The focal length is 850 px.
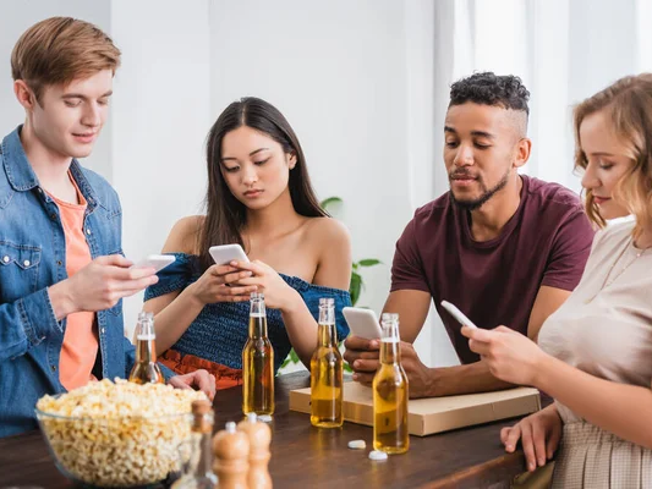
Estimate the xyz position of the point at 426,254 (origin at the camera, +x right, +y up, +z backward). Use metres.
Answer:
(0.31, -0.03, -2.61)

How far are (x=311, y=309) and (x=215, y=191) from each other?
50 centimetres

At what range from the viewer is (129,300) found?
4.42 m

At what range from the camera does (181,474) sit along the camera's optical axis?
1.13 meters

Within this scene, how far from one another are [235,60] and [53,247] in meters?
3.17

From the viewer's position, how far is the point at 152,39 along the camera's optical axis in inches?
181

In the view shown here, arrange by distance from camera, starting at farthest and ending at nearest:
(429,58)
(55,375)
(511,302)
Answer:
(429,58), (511,302), (55,375)

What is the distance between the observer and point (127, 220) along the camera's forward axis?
14.7 feet

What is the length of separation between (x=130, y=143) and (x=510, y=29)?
2.01 metres

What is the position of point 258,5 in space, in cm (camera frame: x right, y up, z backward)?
(-39, 140, -498)

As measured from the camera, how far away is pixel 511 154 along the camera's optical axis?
2504 mm

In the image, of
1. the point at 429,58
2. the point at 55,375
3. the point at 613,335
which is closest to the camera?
the point at 613,335

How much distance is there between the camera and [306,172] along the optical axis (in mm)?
2808

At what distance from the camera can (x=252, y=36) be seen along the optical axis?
4.99m

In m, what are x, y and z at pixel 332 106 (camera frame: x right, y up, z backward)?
(0.03, 0.77, -4.76)

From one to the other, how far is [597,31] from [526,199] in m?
1.42

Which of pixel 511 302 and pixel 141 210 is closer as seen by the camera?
pixel 511 302

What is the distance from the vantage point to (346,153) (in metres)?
4.72

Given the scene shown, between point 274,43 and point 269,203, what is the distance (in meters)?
2.47

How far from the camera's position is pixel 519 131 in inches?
100

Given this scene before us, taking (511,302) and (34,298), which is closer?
(34,298)

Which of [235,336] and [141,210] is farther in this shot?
[141,210]

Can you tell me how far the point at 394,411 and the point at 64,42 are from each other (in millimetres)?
1121
